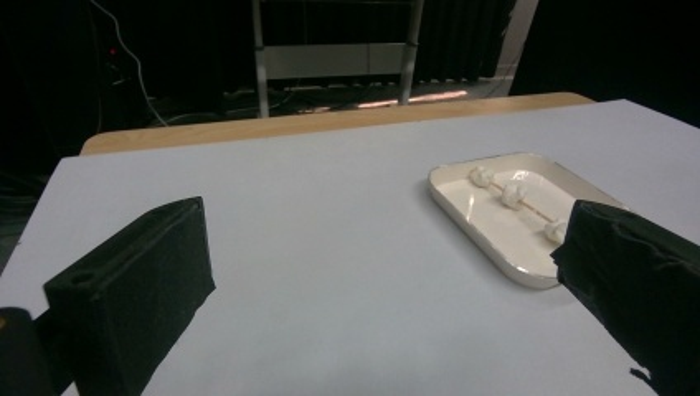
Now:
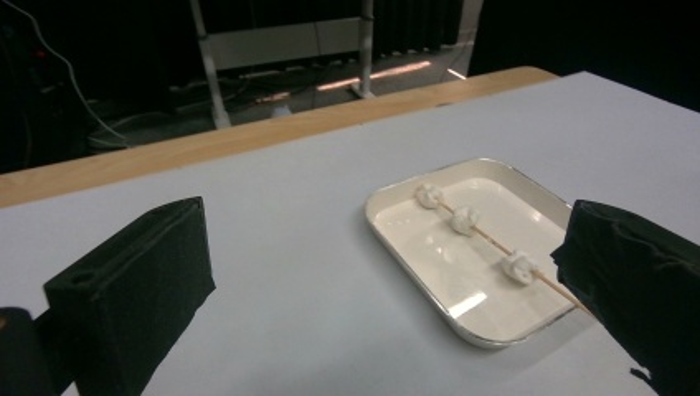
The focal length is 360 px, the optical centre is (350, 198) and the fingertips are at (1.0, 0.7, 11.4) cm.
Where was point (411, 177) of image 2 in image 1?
[467, 161]
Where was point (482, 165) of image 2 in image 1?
[528, 159]
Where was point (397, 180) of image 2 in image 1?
[454, 162]
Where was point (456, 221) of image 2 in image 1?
[506, 195]
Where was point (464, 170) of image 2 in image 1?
[512, 162]
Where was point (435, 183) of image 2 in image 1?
[487, 167]
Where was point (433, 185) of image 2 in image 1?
[486, 168]
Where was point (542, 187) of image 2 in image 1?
[581, 179]
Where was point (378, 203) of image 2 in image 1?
[440, 177]
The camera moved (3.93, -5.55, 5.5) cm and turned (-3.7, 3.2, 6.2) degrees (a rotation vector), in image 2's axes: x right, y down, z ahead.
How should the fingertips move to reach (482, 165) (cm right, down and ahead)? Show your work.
Same point in image 1: (528, 159)
Lens distortion: small
With the camera's turn undone = (528, 159) rotated by (3.7, -3.2, -6.2) degrees = (499, 119)
Shift in y = 119 − 165 = -46 px
Pixels from centre = 119 − 198 = -79 px
Depth = (focal length × move down − pixels from centre × move ahead) ÷ shift = (360 × (-5.55) − (-79) × 5.5) ÷ (-46) = (-1998 − (-434.5)) ÷ (-46) = -1563.5 ÷ (-46) = 34.0 cm
Right of the camera = (x − centre x) × depth ÷ focal length = (482 − 350) × 34.0 ÷ 360 = 12.5 cm
Down from the camera = (y − centre y) × depth ÷ focal length = (165 − 198) × 34.0 ÷ 360 = -3.1 cm
Offset = (right, down, depth) − fingertips = (12.5, -3.1, 34.0) − (1.0, 0.7, 11.4) = (11.5, -3.8, 22.6) cm
Is that point where the fingertips would close? no
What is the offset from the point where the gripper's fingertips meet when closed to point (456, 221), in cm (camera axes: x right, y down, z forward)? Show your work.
Same point in image 1: (506, 195)
Lens distortion: small
With the camera's turn undone = (506, 195) rotated by (3.7, -3.2, -6.2) degrees = (481, 157)
Shift in y = 157 − 221 = -64 px
Pixels from centre = 157 − 198 = -41 px
Depth = (focal length × move down − pixels from centre × move ahead) ÷ shift = (360 × (-5.55) − (-41) × 5.5) ÷ (-64) = (-1998 − (-225.5)) ÷ (-64) = -1772.5 ÷ (-64) = 27.7 cm
Right of the camera = (x − centre x) × depth ÷ focal length = (456 − 350) × 27.7 ÷ 360 = 8.2 cm
Down from the camera = (y − centre y) × depth ÷ focal length = (221 − 198) × 27.7 ÷ 360 = 1.8 cm
Offset = (right, down, depth) − fingertips = (8.2, 1.8, 27.7) − (1.0, 0.7, 11.4) = (7.2, 1.1, 16.3) cm
Is that point where the fingertips would close? no
